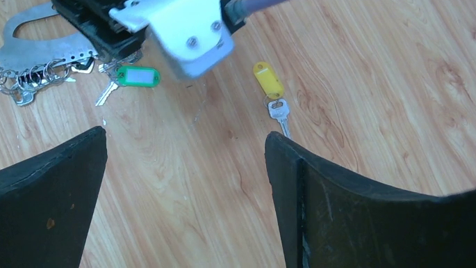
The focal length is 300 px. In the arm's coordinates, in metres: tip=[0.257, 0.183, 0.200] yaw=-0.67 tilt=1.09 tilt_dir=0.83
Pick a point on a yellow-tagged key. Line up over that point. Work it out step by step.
Yellow-tagged key: pixel (268, 80)
Going straight down, the gripper lands at: (173, 151)
Offset right in the image ≈ 0.110 m
Offset up in the image ≈ 0.081 m
Image right, in the arm's axes = (cos(yaw), sin(yaw)) = (cos(-0.67), sin(-0.67)) = (0.784, -0.621)
Image up, in the arm's axes = (-sin(yaw), cos(yaw)) = (0.621, 0.784)
Move = offset right × image right + offset up × image up = 0.110 × (0.784, -0.621) + 0.081 × (0.621, 0.784) = (0.137, -0.005) m
New position = tip + move = (0.257, 0.183) + (0.137, -0.005) = (0.394, 0.178) m
Distance to move = √(0.137² + (-0.005)²) = 0.137 m
Lined up before moving (within 0.02 m)? 0.137 ≥ 0.02, so no
